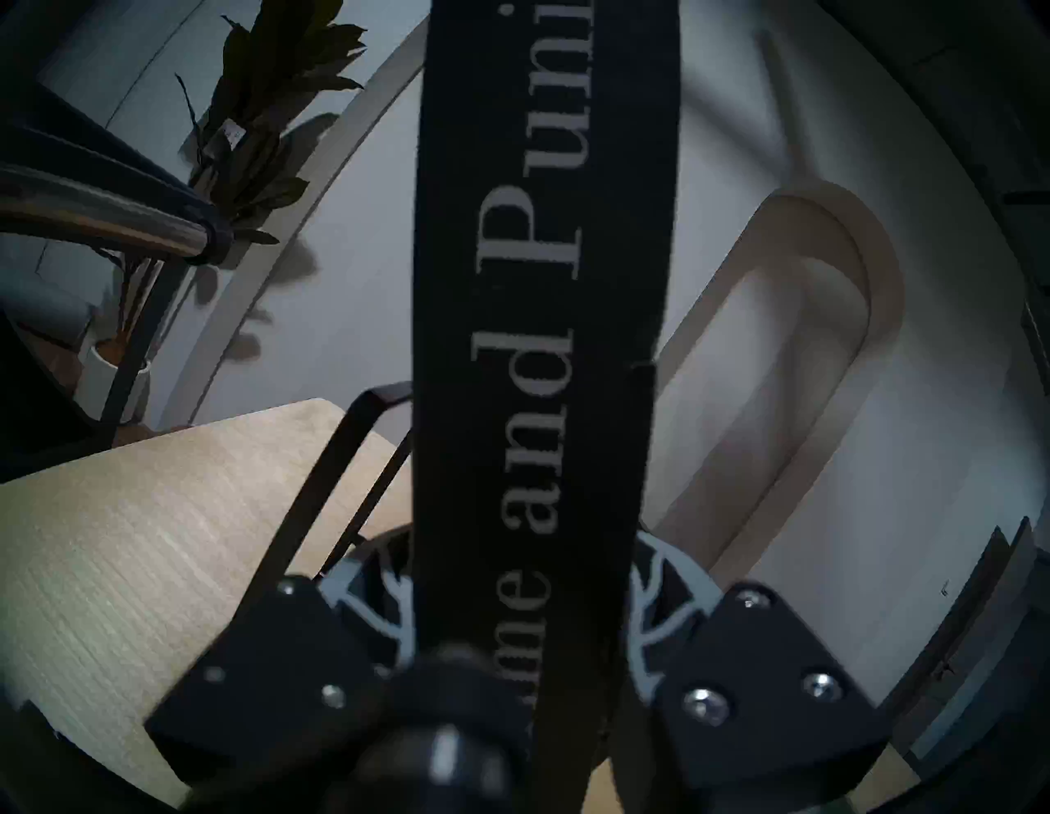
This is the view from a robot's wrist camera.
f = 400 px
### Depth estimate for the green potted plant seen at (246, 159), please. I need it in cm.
106.1

